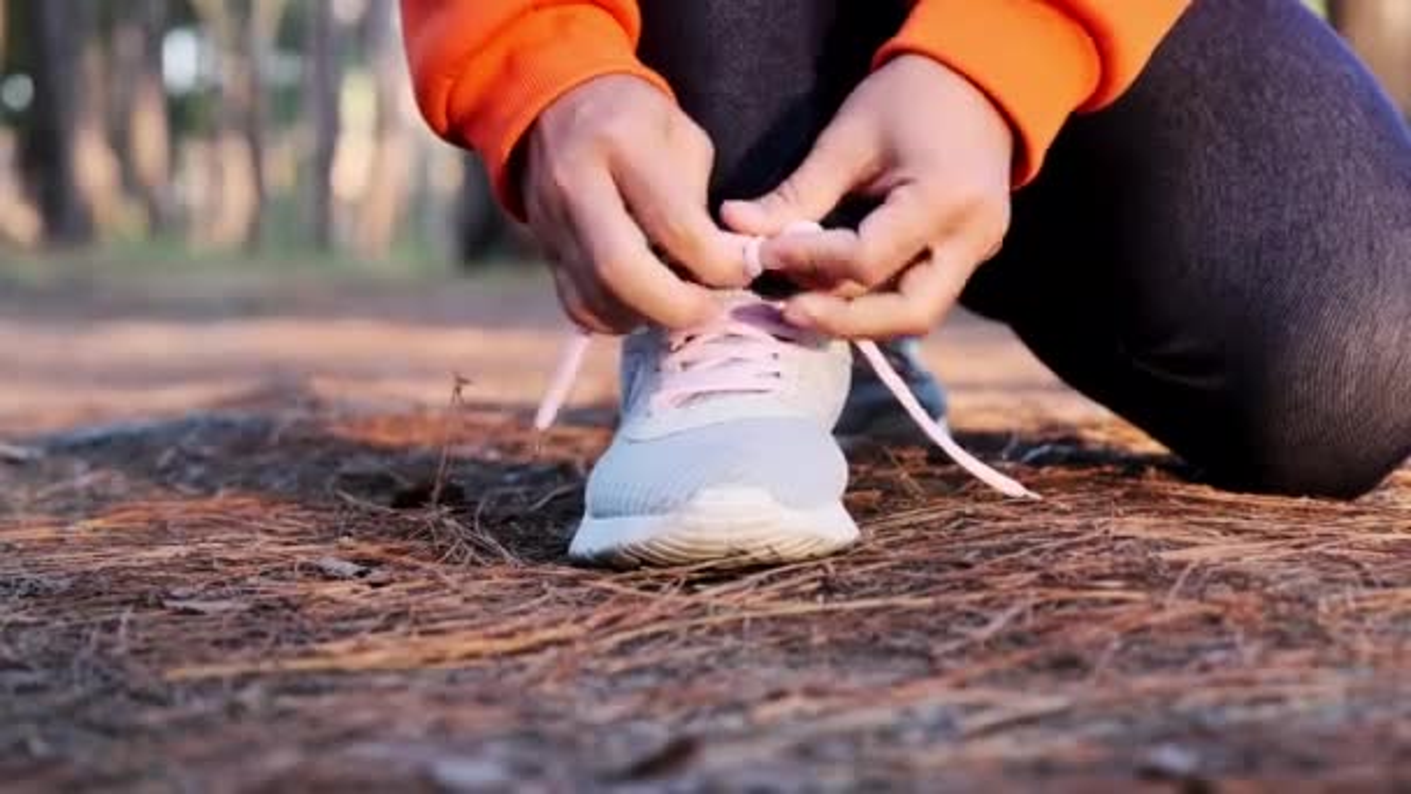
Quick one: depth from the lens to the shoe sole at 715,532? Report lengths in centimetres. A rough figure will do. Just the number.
99
